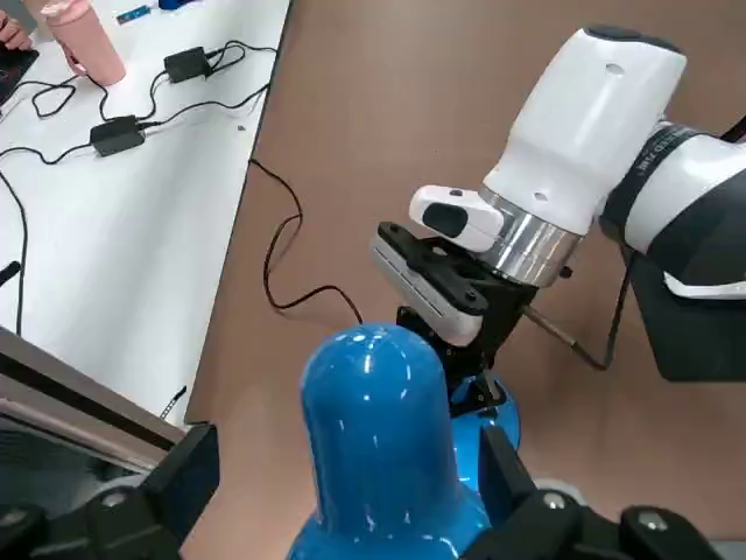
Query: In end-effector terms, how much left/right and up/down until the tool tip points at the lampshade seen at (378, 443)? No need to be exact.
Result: 9 mm to the right and 1 mm down
